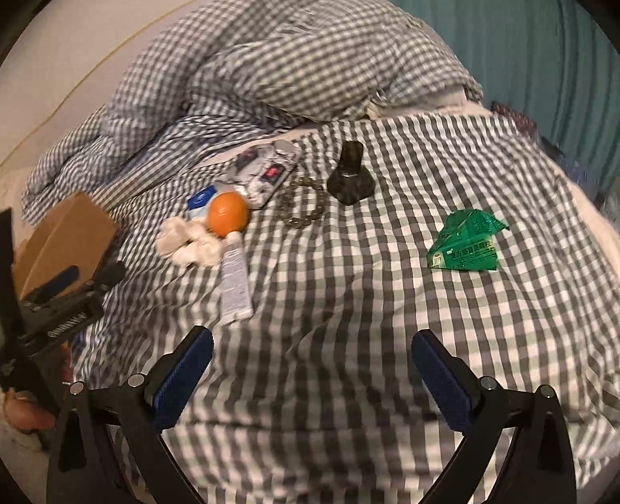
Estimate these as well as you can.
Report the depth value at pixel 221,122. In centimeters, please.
44.7 cm
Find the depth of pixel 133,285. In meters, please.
0.289 m
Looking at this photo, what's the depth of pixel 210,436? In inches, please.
5.5 in
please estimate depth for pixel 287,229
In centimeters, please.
28.6 cm
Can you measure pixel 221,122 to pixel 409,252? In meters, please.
0.455 m
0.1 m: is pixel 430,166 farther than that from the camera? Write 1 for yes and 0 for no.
1
